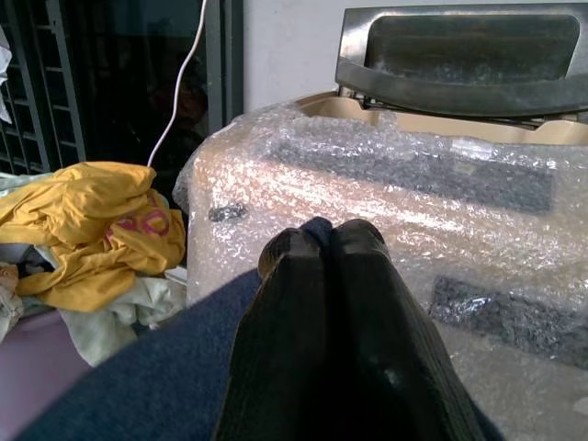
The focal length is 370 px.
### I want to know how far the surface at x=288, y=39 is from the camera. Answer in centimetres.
77.5 centimetres

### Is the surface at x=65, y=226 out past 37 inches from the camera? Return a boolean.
false

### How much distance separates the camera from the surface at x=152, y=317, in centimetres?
54.2 centimetres

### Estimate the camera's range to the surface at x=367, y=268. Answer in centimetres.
7.1 centimetres

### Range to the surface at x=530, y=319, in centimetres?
23.4 centimetres

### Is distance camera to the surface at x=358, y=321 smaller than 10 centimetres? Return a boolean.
true

